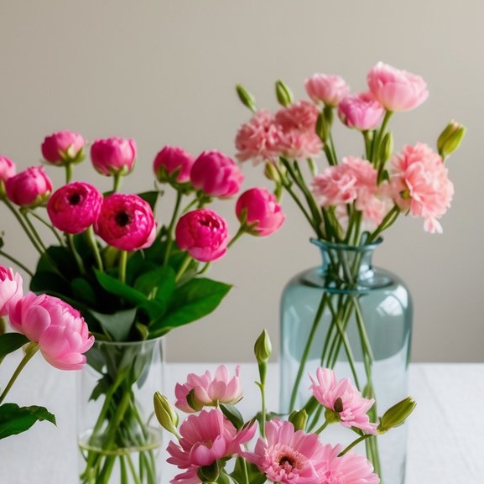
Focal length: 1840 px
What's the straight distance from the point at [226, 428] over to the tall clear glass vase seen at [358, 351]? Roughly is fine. Around 0.4 m.
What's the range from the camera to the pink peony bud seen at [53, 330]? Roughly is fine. Around 1.5 m.
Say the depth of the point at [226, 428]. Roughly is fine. Around 1.4 m.
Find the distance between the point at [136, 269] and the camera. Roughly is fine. Around 1.8 m.
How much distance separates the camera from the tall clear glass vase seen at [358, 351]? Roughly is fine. Around 1.9 m.
